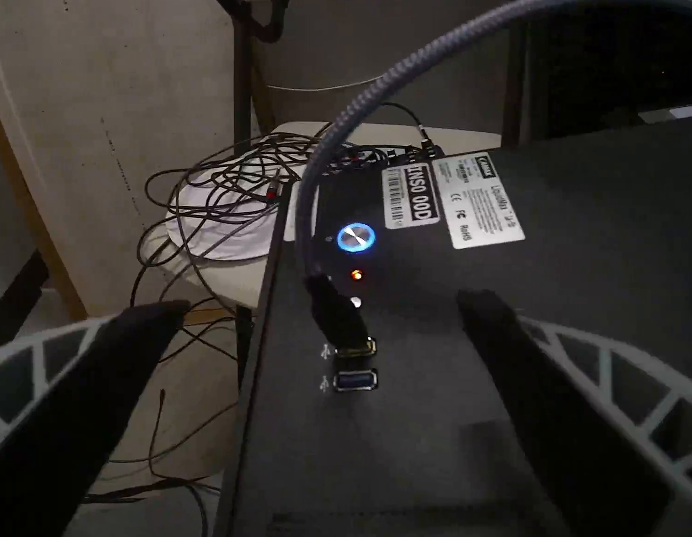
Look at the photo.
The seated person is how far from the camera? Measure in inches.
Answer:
No seated person in view.
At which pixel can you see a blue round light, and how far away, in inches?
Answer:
(x=356, y=237), 8.4 in
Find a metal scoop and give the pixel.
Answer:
No metal scoop in view.
